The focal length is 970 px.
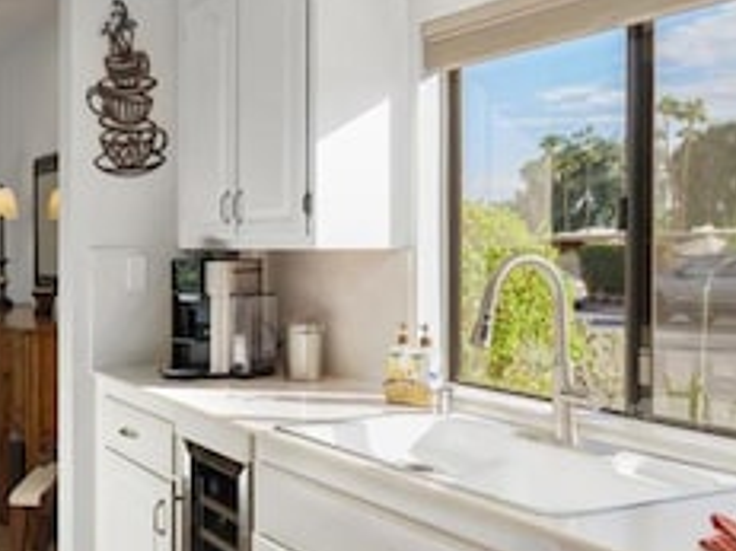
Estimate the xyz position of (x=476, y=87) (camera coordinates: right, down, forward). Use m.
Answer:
(0.26, -0.50, 2.67)

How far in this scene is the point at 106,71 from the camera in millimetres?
3021

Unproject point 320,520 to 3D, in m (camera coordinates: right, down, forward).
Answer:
(-0.11, 0.50, 2.02)

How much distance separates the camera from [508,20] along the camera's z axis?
2422 millimetres

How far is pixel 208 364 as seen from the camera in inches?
114

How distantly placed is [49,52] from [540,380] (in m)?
3.74

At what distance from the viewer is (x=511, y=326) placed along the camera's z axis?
101 inches

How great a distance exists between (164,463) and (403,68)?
126 centimetres

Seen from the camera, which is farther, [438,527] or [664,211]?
[664,211]

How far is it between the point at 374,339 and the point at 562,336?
2.68ft

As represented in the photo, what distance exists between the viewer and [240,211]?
2816mm

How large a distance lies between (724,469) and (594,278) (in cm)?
55

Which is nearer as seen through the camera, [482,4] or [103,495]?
[482,4]

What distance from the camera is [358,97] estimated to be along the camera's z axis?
8.53 feet

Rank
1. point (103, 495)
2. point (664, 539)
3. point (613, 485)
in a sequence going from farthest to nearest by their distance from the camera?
1. point (103, 495)
2. point (613, 485)
3. point (664, 539)

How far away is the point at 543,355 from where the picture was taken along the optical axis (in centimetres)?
250

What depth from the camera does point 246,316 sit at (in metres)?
2.97

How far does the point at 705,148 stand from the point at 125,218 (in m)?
1.73

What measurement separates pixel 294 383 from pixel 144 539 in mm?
622

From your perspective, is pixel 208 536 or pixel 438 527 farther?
pixel 208 536

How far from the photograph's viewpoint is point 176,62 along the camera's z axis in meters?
3.14

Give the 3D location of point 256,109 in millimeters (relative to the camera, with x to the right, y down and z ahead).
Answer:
(-327, -474, 2741)

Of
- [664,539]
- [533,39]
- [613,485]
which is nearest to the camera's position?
[664,539]
